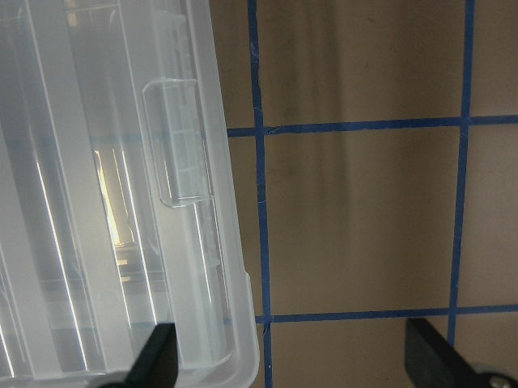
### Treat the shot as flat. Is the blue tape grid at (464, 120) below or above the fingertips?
above

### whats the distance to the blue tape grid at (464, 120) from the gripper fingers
approx 0.377m

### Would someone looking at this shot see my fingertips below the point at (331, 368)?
no

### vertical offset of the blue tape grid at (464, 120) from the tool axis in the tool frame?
0.111m up

